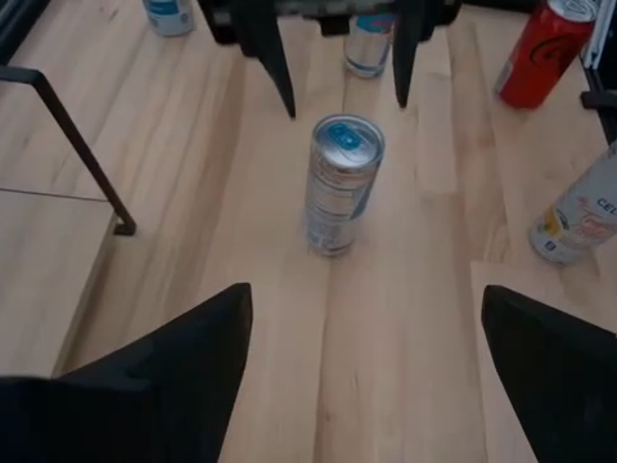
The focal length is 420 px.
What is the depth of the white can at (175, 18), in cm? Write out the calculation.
Real size ~ 5.1 cm
Endpoints: (149, 18), (193, 18)
Apparent size = 193 - 149 = 44 px
Depth = focal length * real size / apparent size = 420 * 5.1 / 44 = 48.7 cm
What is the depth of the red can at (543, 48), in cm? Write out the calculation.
Real size ~ 6.3 cm
Endpoints: (521, 36), (569, 63)
Apparent size = sqrt((569 - 521)**2 + (63 - 36)**2) = 55 px
Depth = focal length * real size / apparent size = 420 * 6.3 / 55 = 48.1 cm
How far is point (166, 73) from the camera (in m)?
0.49
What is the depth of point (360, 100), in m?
0.51
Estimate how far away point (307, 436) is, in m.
0.32
